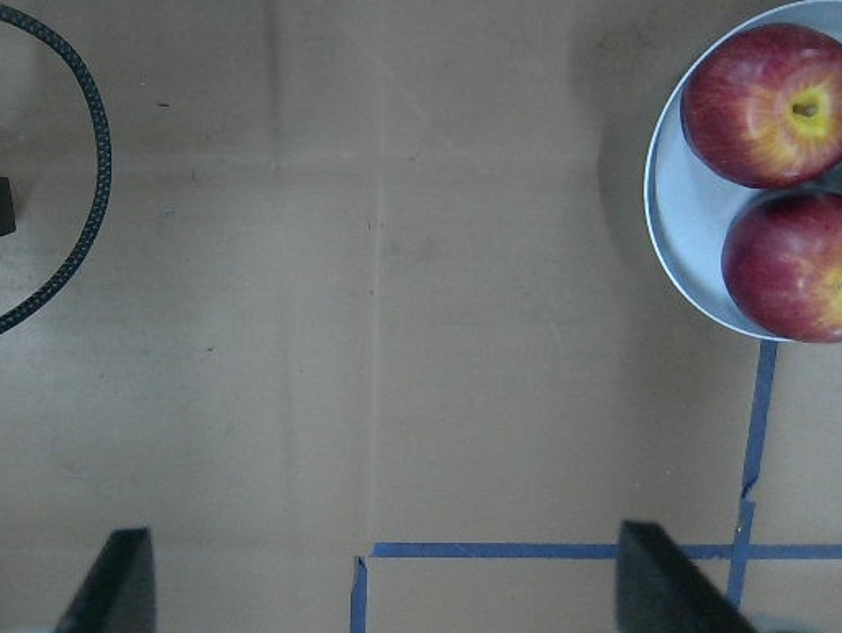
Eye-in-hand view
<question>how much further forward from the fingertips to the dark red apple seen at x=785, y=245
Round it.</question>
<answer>21 cm</answer>
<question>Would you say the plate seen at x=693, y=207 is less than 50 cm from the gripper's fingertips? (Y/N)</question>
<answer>Y</answer>
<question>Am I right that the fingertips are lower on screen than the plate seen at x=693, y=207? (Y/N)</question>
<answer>Y</answer>
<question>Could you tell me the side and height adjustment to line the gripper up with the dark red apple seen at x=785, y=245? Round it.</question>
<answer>right: 21 cm, up: 5 cm</answer>
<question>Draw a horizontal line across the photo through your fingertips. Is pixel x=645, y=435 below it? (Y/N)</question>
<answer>N</answer>
